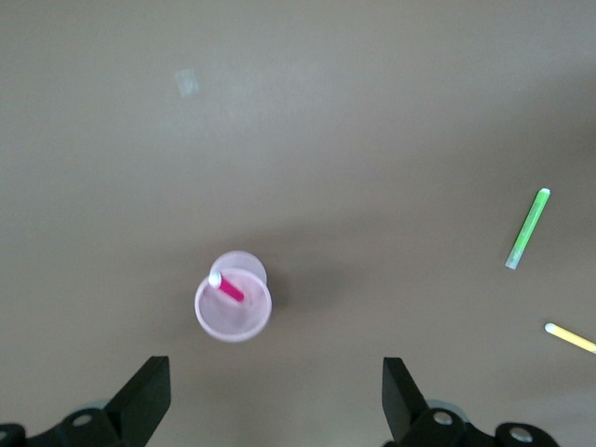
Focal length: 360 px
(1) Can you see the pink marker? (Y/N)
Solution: Y
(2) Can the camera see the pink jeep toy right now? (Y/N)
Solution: N
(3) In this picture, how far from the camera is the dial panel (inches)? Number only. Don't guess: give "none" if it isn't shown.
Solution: none
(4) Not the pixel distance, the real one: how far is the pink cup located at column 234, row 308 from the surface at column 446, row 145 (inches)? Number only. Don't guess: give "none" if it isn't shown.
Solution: 14.9
